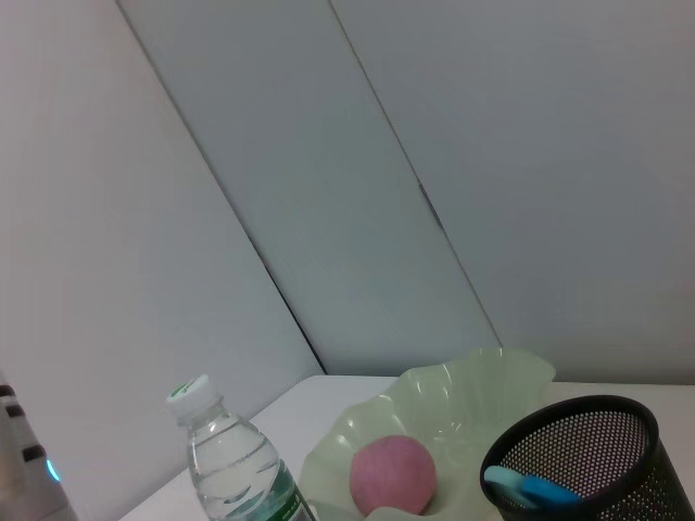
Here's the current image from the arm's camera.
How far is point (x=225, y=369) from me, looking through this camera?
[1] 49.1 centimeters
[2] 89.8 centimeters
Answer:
[2]
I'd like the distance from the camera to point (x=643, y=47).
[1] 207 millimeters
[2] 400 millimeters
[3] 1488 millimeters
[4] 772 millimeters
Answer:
[2]
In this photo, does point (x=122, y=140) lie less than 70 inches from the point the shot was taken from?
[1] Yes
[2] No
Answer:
[1]
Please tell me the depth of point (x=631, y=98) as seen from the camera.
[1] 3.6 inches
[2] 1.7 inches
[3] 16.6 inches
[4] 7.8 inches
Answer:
[3]
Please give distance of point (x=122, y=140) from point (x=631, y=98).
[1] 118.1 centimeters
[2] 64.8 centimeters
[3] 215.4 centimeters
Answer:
[2]
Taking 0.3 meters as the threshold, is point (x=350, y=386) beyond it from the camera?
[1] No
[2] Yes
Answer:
[2]
